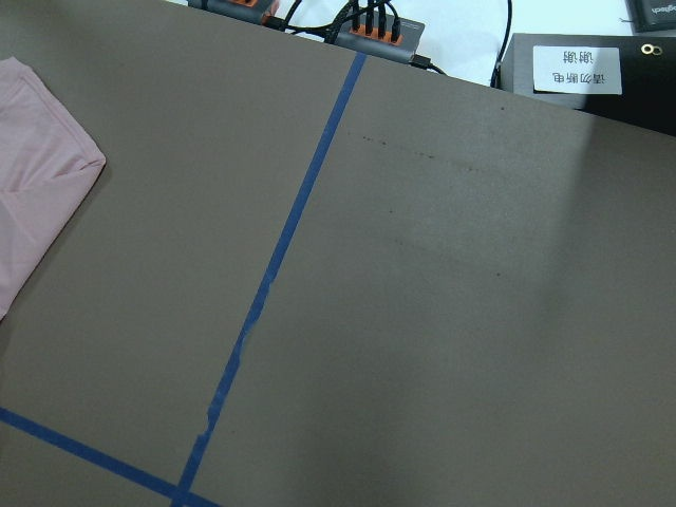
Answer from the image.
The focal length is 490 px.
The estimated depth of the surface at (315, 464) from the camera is 37.0 cm.
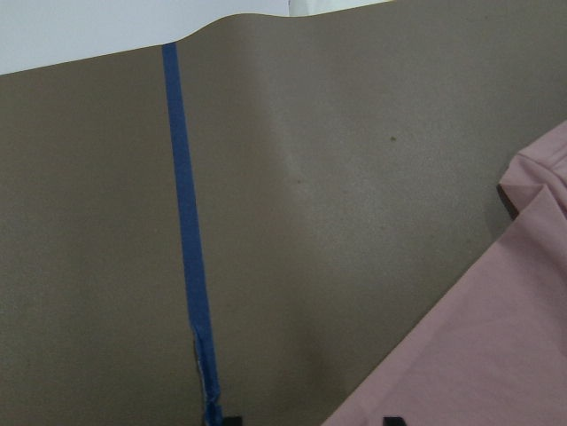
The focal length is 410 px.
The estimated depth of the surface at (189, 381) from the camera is 18.2 cm.
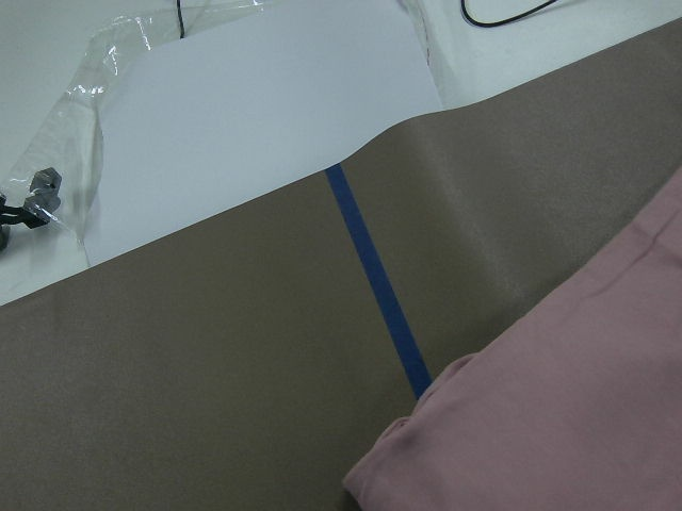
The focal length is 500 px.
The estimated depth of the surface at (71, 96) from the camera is 55.5 cm.
